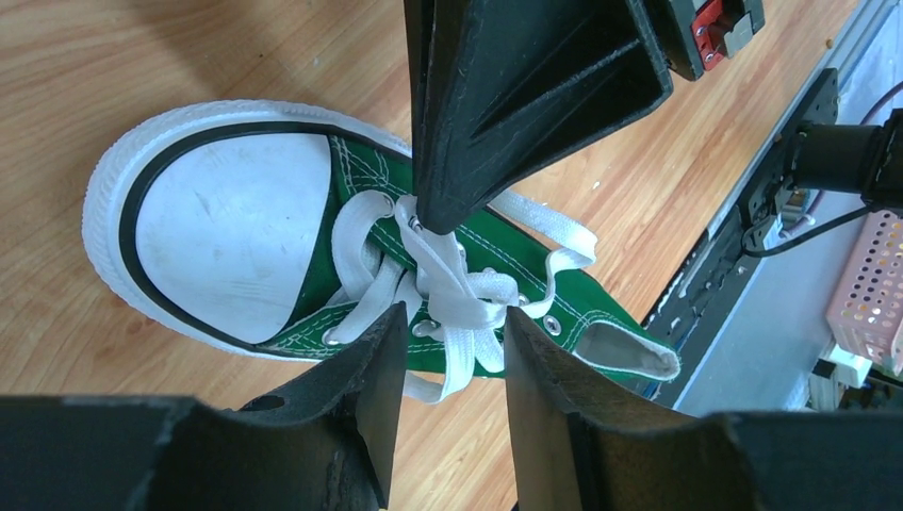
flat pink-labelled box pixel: Not visible.
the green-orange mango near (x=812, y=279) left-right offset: Not visible.
